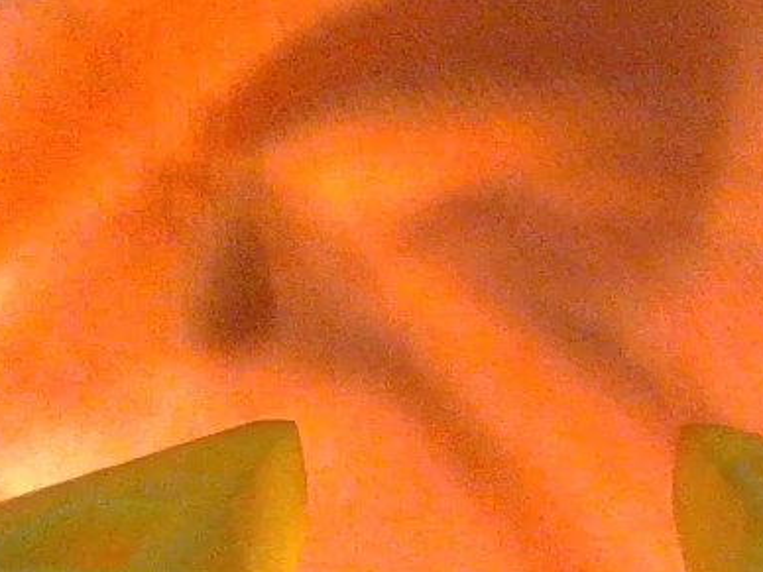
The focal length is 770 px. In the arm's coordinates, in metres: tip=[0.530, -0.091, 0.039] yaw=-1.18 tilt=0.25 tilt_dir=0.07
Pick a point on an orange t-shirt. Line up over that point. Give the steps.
Orange t-shirt: pixel (476, 8)
Spot straight below the gripper: (475, 377)
Offset right in the picture ≈ 0.000 m
Offset up in the picture ≈ 0.053 m
Picture right, in the arm's axes = (cos(yaw), sin(yaw)) = (cos(-1.18), sin(-1.18)) = (0.381, -0.925)
Picture up, in the arm's axes = (-sin(yaw), cos(yaw)) = (0.925, 0.381)
Move = offset right * picture right + offset up * picture up = 0.000 * (0.381, -0.925) + 0.053 * (0.925, 0.381) = (0.049, 0.020) m
Goal = tip + move = (0.530, -0.091) + (0.049, 0.020) = (0.579, -0.071) m
Distance to move = sqrt(0.049^2 + 0.020^2) = 0.053 m
Lined up before the move (within 0.02 m)? 0.053 >= 0.02, so no
